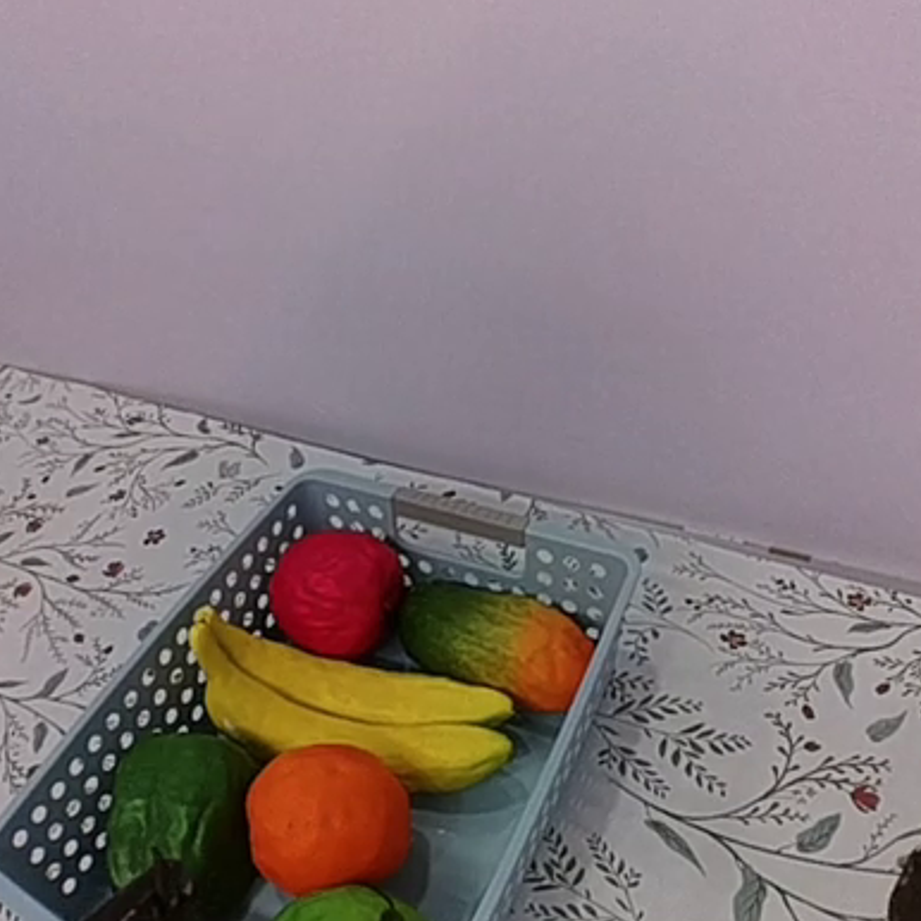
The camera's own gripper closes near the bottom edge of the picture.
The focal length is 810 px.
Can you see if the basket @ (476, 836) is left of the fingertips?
Yes

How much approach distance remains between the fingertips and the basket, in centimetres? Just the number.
20.2

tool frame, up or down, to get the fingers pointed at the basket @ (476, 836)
down

